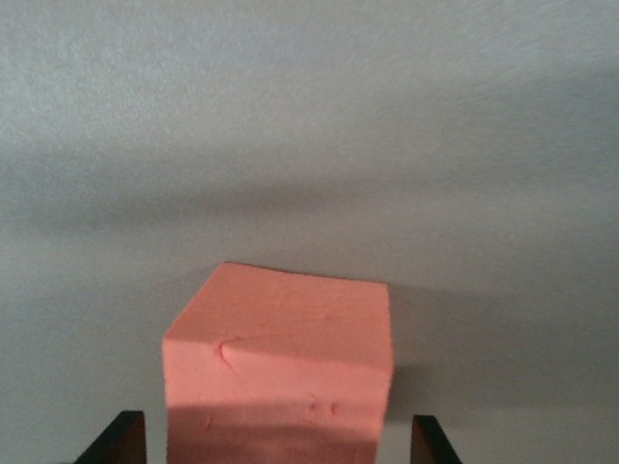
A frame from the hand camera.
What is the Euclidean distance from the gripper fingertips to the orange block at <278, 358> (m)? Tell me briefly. Something like 0.064m.
